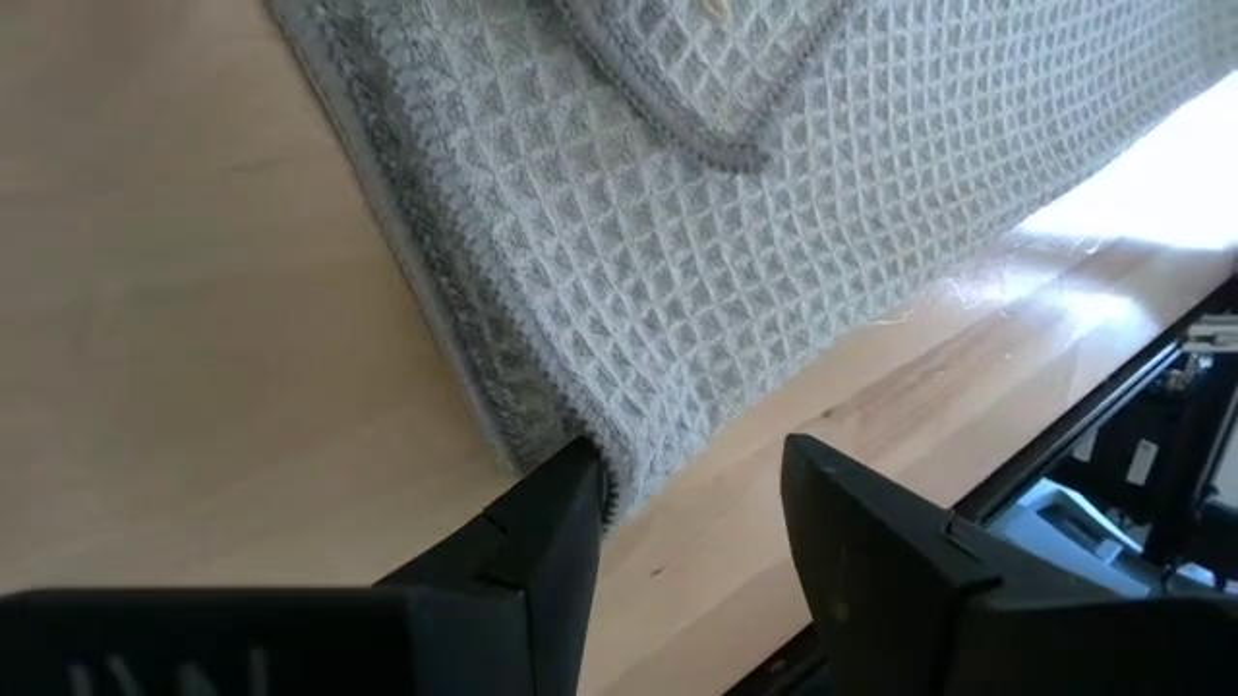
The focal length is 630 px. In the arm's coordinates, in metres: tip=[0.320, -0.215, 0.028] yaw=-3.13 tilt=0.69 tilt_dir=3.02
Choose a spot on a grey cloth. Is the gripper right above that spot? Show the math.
Grey cloth: at (639, 279)
Spot straight below the gripper: (635, 433)
Gap right in the picture ≈ 0.009 m
Gap up in the picture ≈ 0.026 m
Picture right, in the arm's axes = (cos(yaw), sin(yaw)) = (cos(-3.13), sin(-3.13)) = (-1.000, -0.012)
Picture up, in the arm's axes = (-sin(yaw), cos(yaw)) = (0.012, -1.000)
Move = gap right × picture right + gap up × picture up = 0.009 × (-1.000, -0.012) + 0.026 × (0.012, -1.000) = (-0.009, -0.026) m
New position = tip + move = (0.320, -0.215) + (-0.009, -0.026) = (0.311, -0.241) m
Distance to move = √((-0.009)² + (-0.026)²) = 0.028 m
Lined up (within 0.02 m)? 0.028 ≥ 0.02, so no
